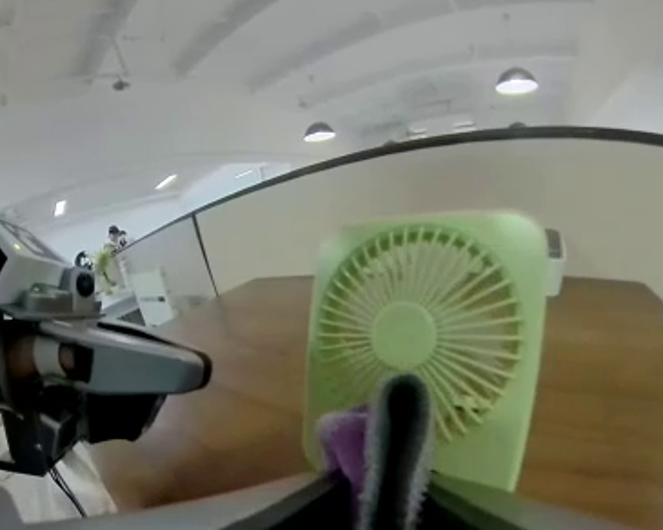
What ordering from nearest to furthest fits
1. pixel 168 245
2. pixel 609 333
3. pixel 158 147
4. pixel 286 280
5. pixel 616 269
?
pixel 609 333 < pixel 616 269 < pixel 286 280 < pixel 168 245 < pixel 158 147

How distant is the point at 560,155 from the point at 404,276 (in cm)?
47.1

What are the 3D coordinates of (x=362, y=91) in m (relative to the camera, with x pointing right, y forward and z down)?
(0.431, 4.586, -3.034)

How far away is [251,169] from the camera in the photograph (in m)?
5.42

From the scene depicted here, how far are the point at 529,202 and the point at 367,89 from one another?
5.04 m

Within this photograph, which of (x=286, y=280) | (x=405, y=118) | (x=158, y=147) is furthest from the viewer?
(x=405, y=118)

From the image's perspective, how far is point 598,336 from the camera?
0.21m

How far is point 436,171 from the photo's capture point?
0.51 meters

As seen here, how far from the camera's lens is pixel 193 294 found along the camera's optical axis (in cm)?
116.7

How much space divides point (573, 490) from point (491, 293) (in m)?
0.13

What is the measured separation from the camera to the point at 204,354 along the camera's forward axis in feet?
0.53

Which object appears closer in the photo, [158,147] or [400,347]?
[400,347]

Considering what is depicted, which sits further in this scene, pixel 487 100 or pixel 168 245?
pixel 487 100

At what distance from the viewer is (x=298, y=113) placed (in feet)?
17.22

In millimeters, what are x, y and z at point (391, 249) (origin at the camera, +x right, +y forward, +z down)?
(31, 144, -9)

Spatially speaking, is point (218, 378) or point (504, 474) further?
point (218, 378)

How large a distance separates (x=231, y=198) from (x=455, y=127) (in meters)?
5.17

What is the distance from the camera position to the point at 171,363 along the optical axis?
142mm

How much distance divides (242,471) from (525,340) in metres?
0.21

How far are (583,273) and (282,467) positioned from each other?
56.1 cm

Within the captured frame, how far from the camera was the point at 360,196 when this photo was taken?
0.62m

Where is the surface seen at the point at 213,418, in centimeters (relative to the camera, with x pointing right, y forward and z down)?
(-12.3, 23.7, 14.4)

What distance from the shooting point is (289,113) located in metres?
5.13
